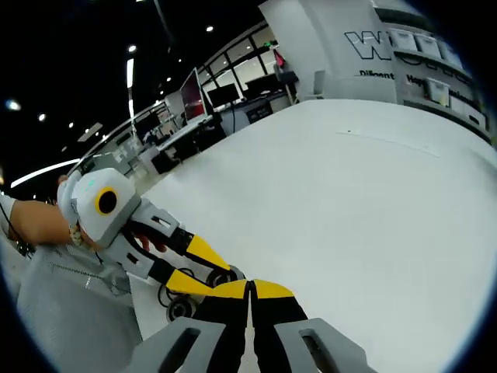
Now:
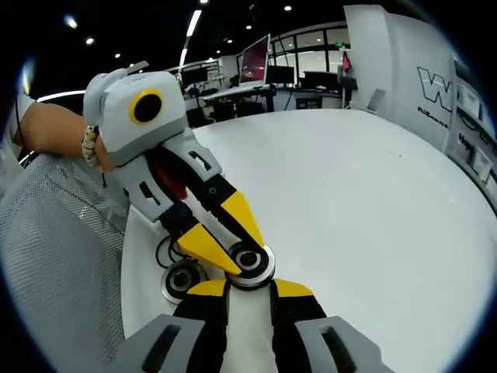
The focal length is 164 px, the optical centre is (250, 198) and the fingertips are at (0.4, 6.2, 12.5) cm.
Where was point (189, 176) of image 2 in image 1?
[157, 235]
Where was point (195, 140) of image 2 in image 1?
[152, 205]
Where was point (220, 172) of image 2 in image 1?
[178, 225]
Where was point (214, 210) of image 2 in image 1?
[186, 254]
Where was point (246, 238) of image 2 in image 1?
[215, 267]
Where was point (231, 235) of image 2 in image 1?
[206, 267]
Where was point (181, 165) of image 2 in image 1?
[149, 230]
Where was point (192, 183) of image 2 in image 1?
[162, 240]
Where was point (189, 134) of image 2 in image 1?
[146, 202]
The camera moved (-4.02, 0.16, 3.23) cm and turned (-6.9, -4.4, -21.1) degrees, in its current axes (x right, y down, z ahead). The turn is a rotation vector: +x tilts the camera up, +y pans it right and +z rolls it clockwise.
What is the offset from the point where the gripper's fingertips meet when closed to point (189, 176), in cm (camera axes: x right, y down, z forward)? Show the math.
Same point in image 1: (157, 235)
Lens distortion: too large to triangulate
Depth by eye: about 13.5 cm
Right of the camera: about -5.3 cm
Down from the camera: about -1.9 cm
From the fingertips = (right, down, depth) - fingertips = (-5.3, -1.9, 13.5) - (0.4, 6.2, 12.5) = (-5.7, -8.1, 1.0) cm
Between the fingers? no
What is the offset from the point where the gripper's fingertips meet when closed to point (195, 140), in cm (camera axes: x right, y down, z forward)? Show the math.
Same point in image 1: (152, 205)
Lens distortion: too large to triangulate
Depth by eye: about 13.6 cm
Right of the camera: about -5.0 cm
Down from the camera: about -5.2 cm
From the fingertips = (right, down, depth) - fingertips = (-5.0, -5.2, 13.6) - (0.4, 6.2, 12.5) = (-5.4, -11.4, 1.1) cm
Between the fingers? no
